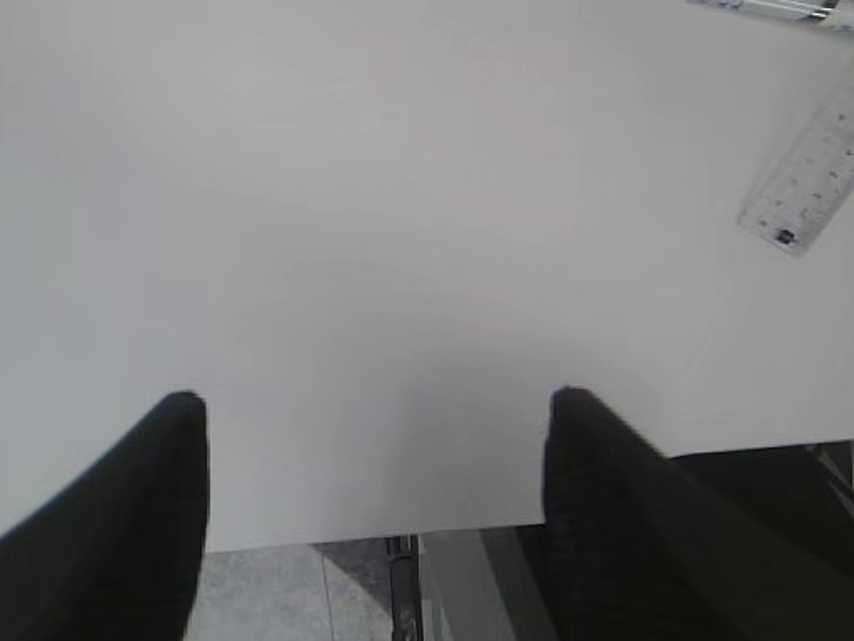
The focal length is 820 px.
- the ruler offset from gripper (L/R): right 171 millimeters
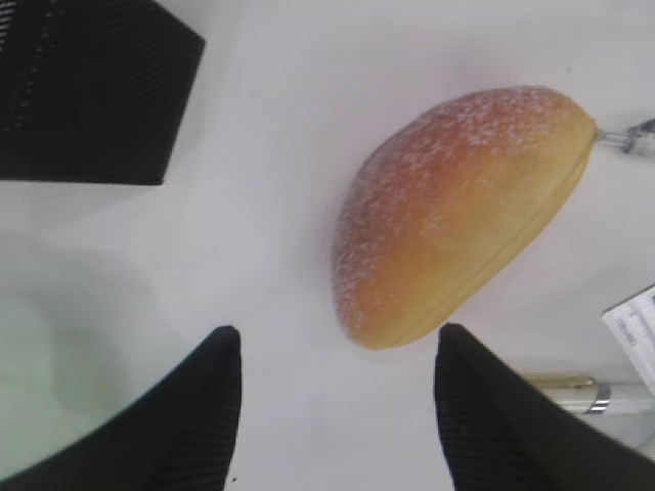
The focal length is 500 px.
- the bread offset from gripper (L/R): right 43 millimeters
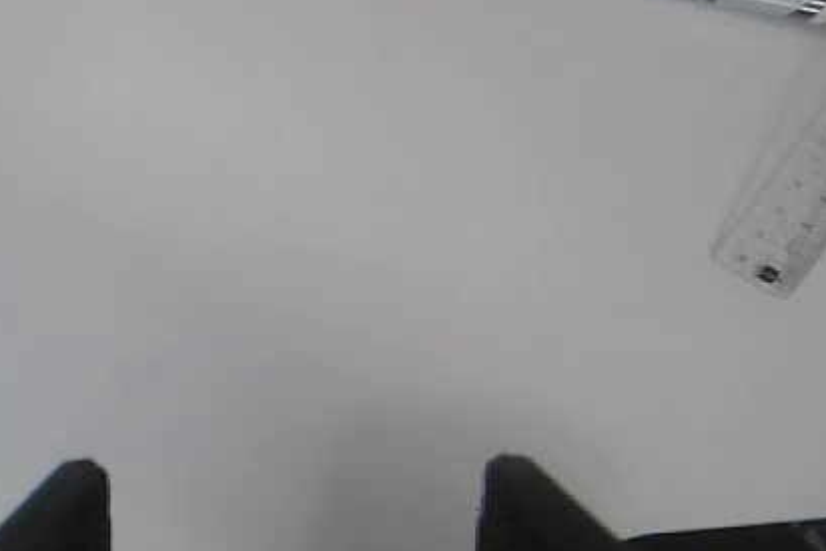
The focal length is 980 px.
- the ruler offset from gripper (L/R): right 169 millimeters
